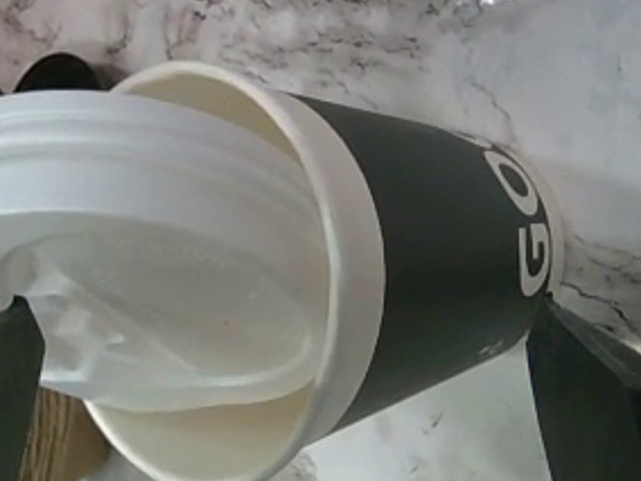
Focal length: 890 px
- Point (608, 382) is how far from the camera (centimeters)? Answer in a sentence.
- I'd estimate 11.1 centimetres.
- What is the depth value of point (93, 168) (centimeters)? Tell me briefly.
- Maybe 13.6 centimetres.
- How far does the camera sit from point (558, 80) (centimeters)? Answer in a sentence.
- It's roughly 23.8 centimetres from the lens.
- Say the depth of point (328, 177). Answer in centimeters. Tell me briefly.
- Roughly 14.9 centimetres.
